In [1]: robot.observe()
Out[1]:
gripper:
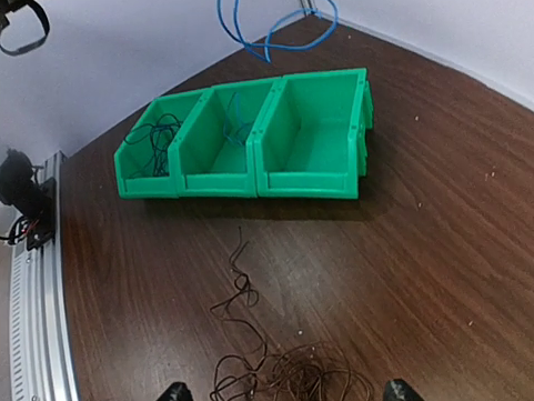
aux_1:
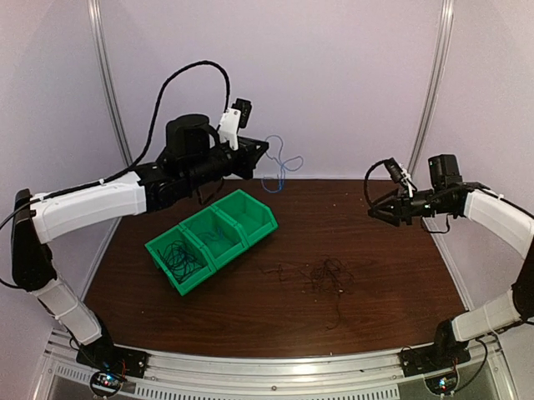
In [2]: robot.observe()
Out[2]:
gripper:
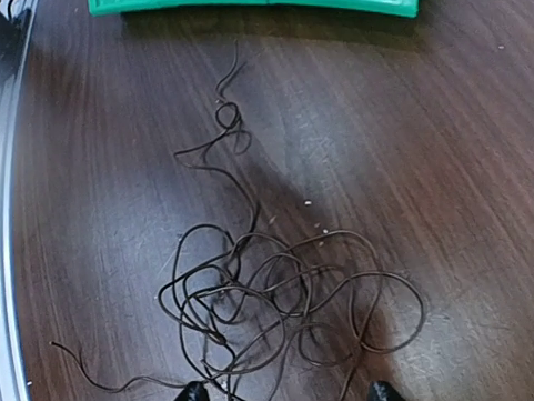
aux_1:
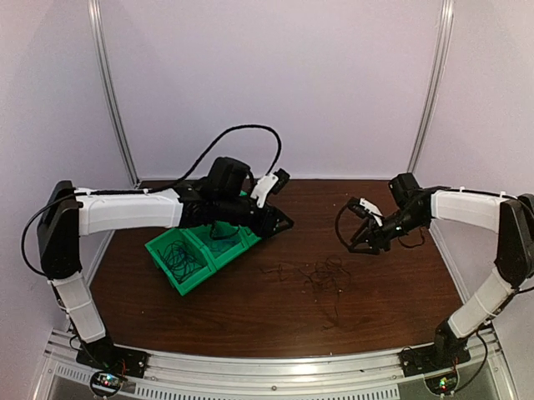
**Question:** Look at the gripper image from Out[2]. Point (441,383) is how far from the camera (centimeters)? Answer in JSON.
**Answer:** {"value_cm": 16.9}

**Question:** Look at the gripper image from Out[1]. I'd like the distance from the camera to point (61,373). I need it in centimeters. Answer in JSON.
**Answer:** {"value_cm": 40.5}

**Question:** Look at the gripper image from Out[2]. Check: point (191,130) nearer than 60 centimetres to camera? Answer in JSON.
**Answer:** {"value": true}

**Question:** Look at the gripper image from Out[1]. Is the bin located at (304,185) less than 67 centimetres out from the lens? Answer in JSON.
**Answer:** {"value": true}

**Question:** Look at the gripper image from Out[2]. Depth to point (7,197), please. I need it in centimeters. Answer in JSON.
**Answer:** {"value_cm": 34.1}

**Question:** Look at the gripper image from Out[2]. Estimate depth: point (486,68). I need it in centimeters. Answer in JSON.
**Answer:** {"value_cm": 22.9}

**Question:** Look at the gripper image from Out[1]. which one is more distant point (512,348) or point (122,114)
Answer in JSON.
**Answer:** {"value": "point (122,114)"}

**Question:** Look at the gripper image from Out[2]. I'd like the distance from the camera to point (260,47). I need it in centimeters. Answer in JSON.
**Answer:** {"value_cm": 29.9}

